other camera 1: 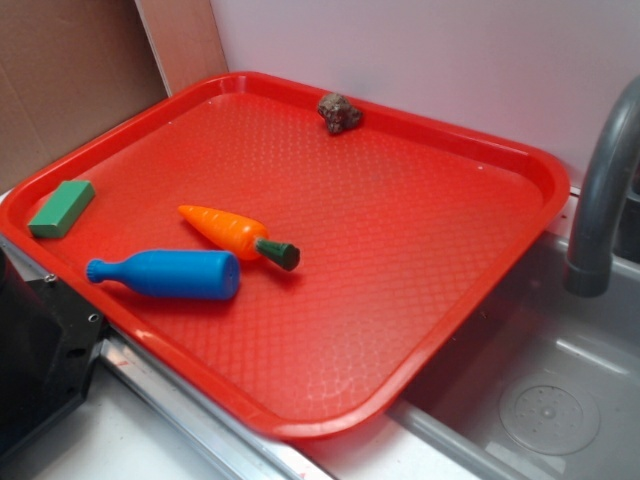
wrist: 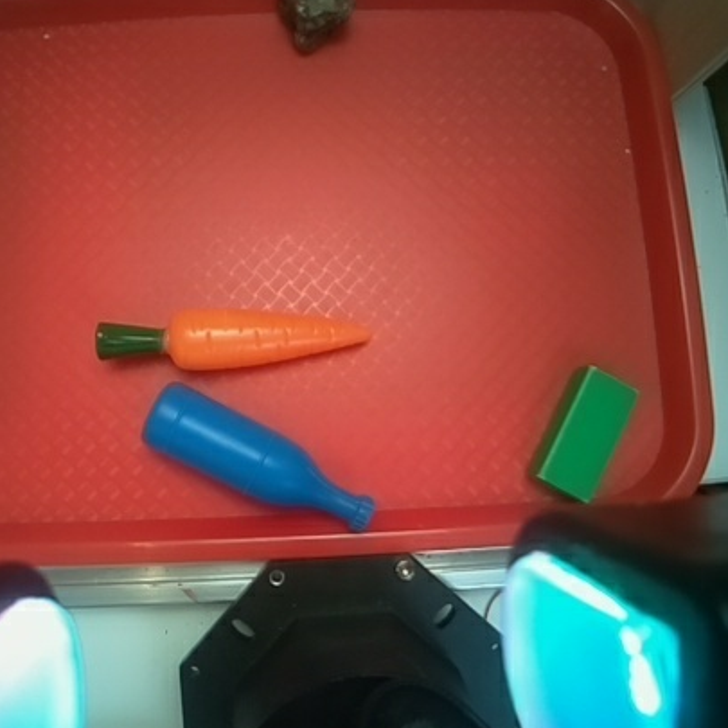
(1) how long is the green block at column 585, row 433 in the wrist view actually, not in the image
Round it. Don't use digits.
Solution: Six centimetres.
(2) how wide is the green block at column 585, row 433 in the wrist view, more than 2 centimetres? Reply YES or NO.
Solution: YES.
